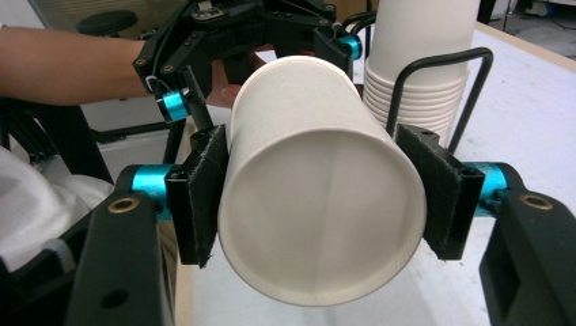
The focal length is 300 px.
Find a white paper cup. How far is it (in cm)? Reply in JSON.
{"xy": [322, 204], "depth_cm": 7.9}
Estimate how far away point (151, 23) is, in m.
2.557
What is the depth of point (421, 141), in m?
0.091
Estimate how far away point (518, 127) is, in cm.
32.1
